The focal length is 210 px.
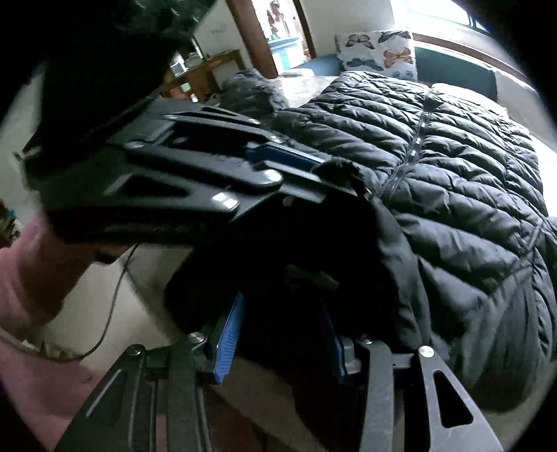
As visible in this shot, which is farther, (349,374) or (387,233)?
(387,233)

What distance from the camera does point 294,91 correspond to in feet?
1.462

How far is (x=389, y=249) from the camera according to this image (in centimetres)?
9.2

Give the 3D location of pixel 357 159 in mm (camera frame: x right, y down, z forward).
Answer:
(80, -83, 199)

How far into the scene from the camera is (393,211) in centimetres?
15.5

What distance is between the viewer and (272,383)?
0.396 feet

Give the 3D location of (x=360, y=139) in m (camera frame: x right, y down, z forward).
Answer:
(0.094, -0.117, 0.216)

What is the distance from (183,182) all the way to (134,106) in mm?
71

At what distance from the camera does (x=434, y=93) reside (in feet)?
0.829

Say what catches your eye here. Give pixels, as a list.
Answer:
- pink sleeve (31, 278)

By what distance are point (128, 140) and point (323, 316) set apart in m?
0.120

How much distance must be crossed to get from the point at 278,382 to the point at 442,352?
0.357 feet

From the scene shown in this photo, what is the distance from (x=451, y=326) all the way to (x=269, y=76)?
9.416 ft

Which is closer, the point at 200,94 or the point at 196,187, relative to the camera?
the point at 196,187

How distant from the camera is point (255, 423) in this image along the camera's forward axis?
10.6 cm

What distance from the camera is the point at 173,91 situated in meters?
2.272

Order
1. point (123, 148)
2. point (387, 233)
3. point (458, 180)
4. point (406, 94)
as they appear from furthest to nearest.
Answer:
point (406, 94) > point (458, 180) > point (387, 233) > point (123, 148)

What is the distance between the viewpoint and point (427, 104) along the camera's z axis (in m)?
0.237
